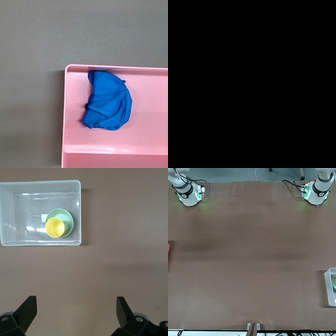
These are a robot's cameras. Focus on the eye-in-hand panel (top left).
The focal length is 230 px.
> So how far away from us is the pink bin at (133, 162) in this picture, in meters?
Roughly 0.576 m
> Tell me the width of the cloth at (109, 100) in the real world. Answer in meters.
Roughly 0.108 m
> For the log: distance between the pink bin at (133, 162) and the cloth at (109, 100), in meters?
Roughly 0.168 m
